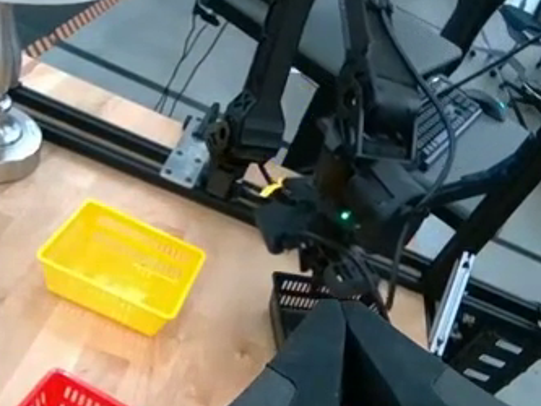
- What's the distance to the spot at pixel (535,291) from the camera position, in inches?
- I'd estimate 98.6 in.
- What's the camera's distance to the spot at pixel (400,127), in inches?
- Roughly 19.0 in from the viewpoint.
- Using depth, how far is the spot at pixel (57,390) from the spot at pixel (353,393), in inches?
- approx 17.2 in
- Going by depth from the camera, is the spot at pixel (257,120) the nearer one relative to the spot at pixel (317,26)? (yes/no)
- yes
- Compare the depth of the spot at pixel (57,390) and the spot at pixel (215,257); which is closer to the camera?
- Should be the spot at pixel (57,390).
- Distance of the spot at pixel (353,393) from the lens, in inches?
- It's 3.4 in away.
